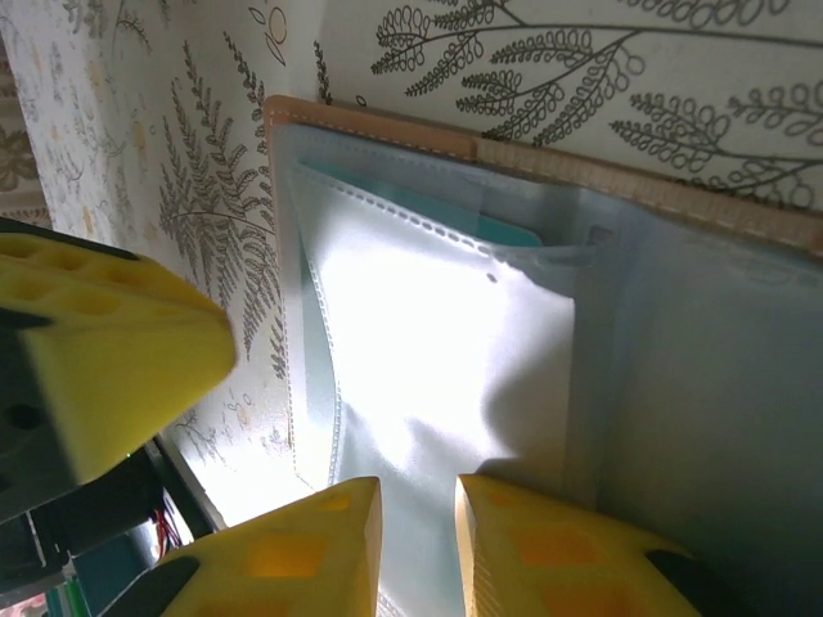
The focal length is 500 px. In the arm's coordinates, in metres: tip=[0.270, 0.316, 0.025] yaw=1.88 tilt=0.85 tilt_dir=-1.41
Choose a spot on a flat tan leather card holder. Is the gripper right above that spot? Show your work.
Flat tan leather card holder: at (387, 125)
Spot straight below the gripper: (453, 479)
Offset right in the image ≈ -0.019 m
Offset up in the image ≈ 0.066 m
Image right, in the arm's axes = (cos(yaw), sin(yaw)) = (cos(1.88), sin(1.88)) = (-0.304, 0.953)
Image up, in the arm's axes = (-sin(yaw), cos(yaw)) = (-0.953, -0.304)
Move = offset right * image right + offset up * image up = -0.019 * (-0.304, 0.953) + 0.066 * (-0.953, -0.304) = (-0.057, -0.038) m
Target = tip + move = (0.270, 0.316) + (-0.057, -0.038) = (0.213, 0.278) m
Distance to move = sqrt((-0.057)^2 + (-0.038)^2) = 0.069 m
Lined up (within 0.02 m)? 0.069 >= 0.02, so no
